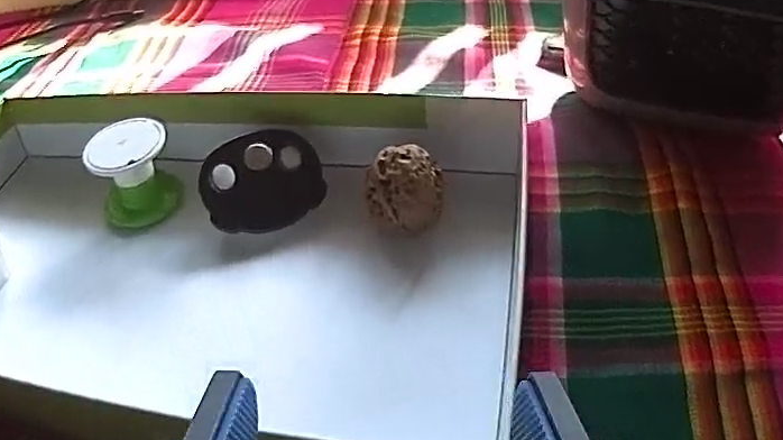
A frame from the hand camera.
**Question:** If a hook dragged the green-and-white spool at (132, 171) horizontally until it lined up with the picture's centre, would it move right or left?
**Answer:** right

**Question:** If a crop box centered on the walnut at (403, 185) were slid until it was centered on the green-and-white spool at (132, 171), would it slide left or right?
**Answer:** left

